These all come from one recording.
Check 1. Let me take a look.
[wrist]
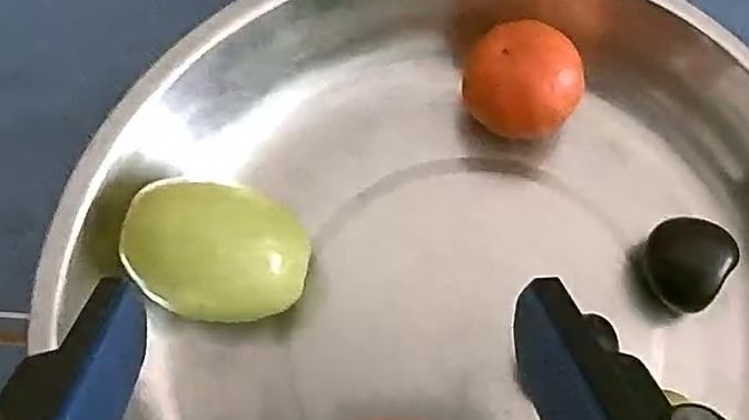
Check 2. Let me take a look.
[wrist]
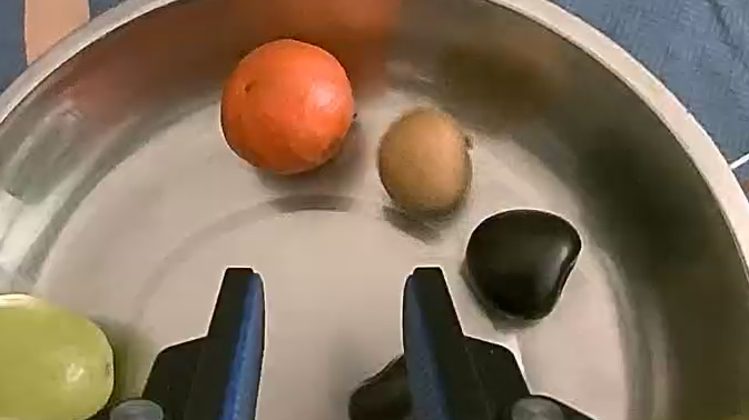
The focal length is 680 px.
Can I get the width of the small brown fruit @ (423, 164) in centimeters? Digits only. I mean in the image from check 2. 2.5
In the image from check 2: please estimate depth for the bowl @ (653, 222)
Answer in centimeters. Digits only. 15.4
